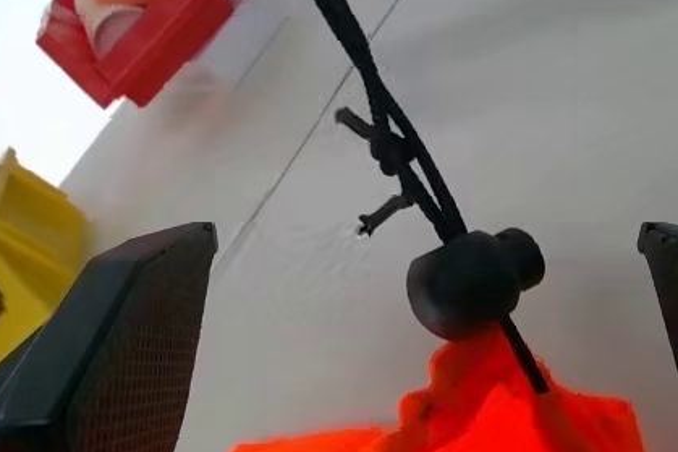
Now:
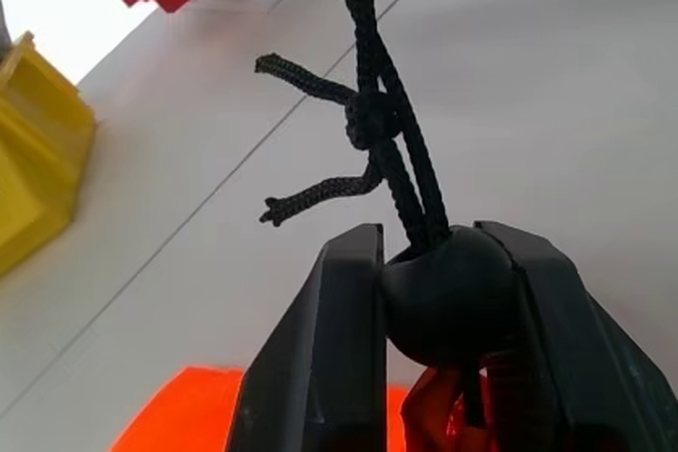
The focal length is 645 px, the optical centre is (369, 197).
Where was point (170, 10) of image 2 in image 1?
[143, 104]
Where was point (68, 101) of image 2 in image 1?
[58, 206]
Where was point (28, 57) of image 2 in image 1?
[14, 173]
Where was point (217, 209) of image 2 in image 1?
[228, 285]
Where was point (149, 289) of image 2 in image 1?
hidden
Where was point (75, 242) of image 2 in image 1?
hidden
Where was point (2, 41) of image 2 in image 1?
out of view
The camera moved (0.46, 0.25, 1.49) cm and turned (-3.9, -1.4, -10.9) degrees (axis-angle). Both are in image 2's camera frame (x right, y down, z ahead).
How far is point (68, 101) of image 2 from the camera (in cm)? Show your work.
In image 1: (58, 206)
Lens distortion: small
Without the rotation = (58, 206) rotated by (3.9, 1.4, 10.9) degrees = (84, 105)
Disparity in x = 84 - 68 = 16 px
Pixels from centre = 84 - 369 = -285 px
Depth = (focal length * move right - pixels from centre * move ahead) / disparity = (645 * 0.46 - (-285) * 1.49) / 16 = (296.7 - (-424.65)) / 16 = 721.35 / 16 = 45.1 cm
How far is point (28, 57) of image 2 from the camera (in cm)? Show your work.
In image 1: (14, 173)
Lens distortion: small
Without the rotation = (14, 173) rotated by (3.9, 1.4, 10.9) degrees = (46, 65)
Disparity in x = 46 - 28 = 18 px
Pixels from centre = 46 - 369 = -323 px
Depth = (focal length * move right - pixels from centre * move ahead) / disparity = (645 * 0.46 - (-323) * 1.49) / 18 = (296.7 - (-481.27)) / 18 = 777.97 / 18 = 43.2 cm
